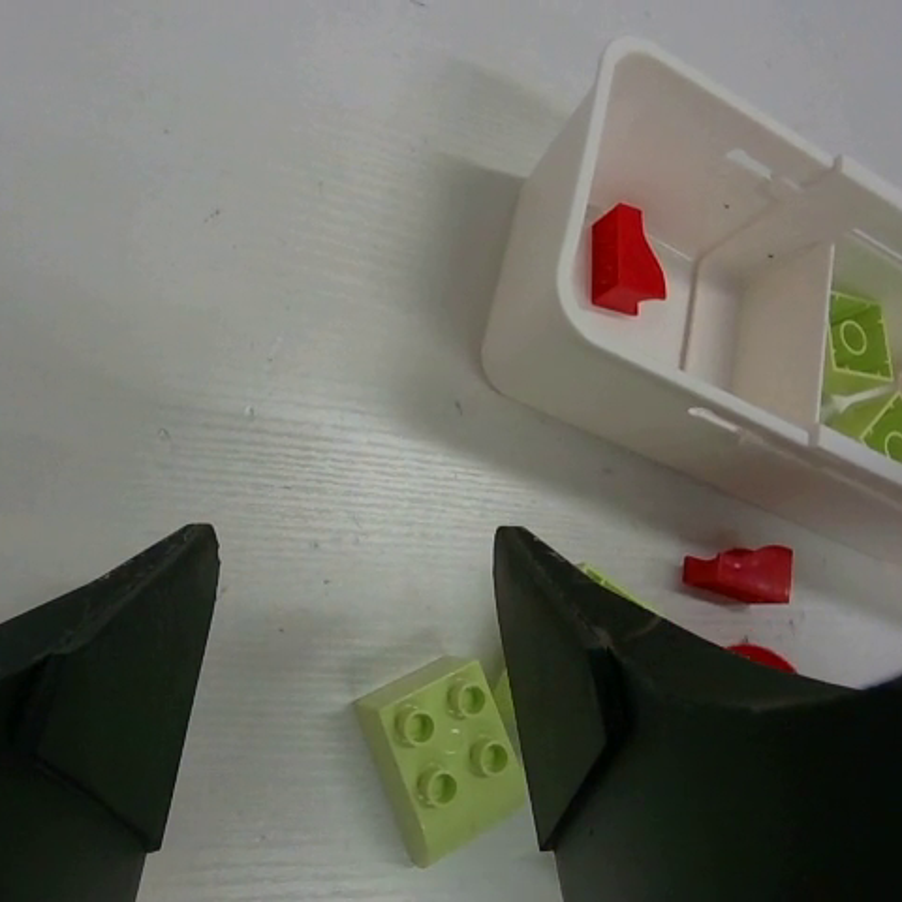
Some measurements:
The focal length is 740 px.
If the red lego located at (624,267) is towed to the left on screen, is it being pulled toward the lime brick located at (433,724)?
yes

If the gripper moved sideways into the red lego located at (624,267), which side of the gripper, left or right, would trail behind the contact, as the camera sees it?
left

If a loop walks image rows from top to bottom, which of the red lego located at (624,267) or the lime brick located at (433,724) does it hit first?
the red lego

